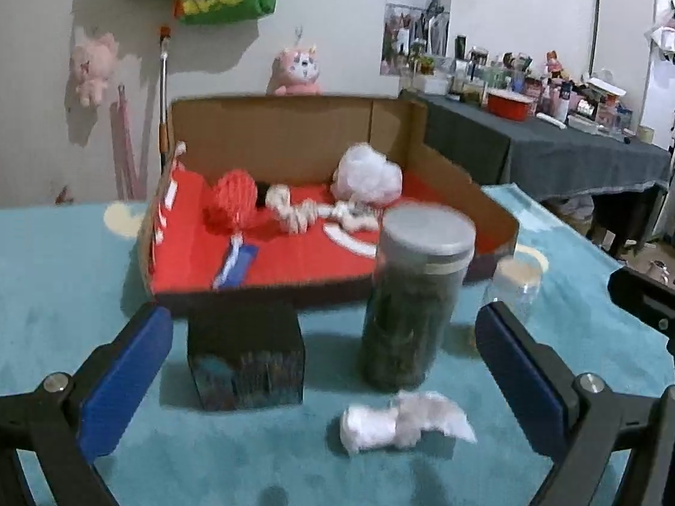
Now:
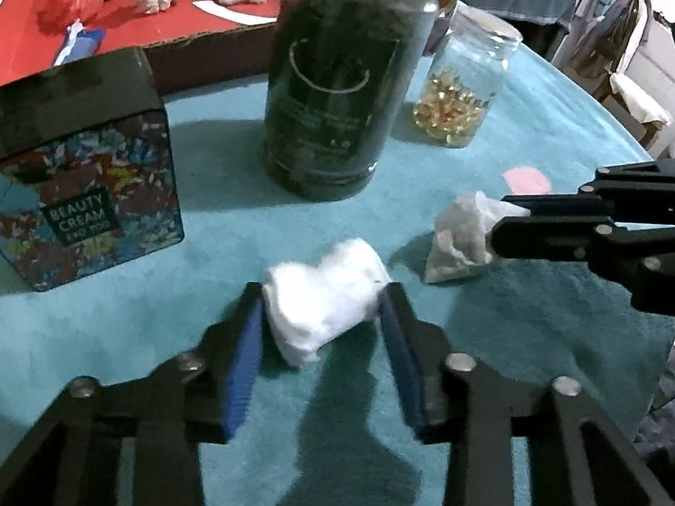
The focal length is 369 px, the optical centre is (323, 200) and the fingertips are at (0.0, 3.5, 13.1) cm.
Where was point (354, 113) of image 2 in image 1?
[406, 352]
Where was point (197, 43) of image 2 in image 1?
[325, 287]
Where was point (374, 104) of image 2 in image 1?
[418, 348]
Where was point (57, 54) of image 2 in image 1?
[225, 260]
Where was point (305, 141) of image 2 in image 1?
[380, 362]
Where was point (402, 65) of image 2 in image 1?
[437, 325]
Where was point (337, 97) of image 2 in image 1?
[395, 344]
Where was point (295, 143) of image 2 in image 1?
[375, 362]
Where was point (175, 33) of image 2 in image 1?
[310, 269]
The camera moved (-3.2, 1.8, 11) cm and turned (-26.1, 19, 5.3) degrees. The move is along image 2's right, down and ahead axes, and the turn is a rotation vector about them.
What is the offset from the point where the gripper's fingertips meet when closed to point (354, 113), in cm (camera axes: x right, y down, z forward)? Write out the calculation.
In image 1: (406, 352)
Lens distortion: too large to triangulate
Depth by eye ≈ 13.0 cm
Right of the camera = (x − centre x) × depth / focal length = (354 − 323) × 13.0 / 369 = 1.1 cm
Down from the camera = (y − centre y) × depth / focal length = (113 − 200) × 13.0 / 369 = -3.1 cm
Offset = (right, down, depth) − fingertips = (1.1, -3.1, 13.0) − (0.0, 3.5, 13.1) = (1.1, -6.6, -0.1) cm
If I closed now, would that point be between the fingertips? no
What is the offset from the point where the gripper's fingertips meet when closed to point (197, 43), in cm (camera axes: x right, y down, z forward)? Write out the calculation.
In image 1: (325, 287)
Lens distortion: too large to triangulate
Depth by eye ≈ 16.6 cm
Right of the camera ≈ -6.3 cm
Down from the camera ≈ -7.9 cm
Offset = (right, down, depth) − fingertips = (-6.3, -7.9, 16.6) − (0.0, 3.5, 13.1) = (-6.3, -11.4, 3.5) cm
If I closed now, would that point be between the fingertips? no
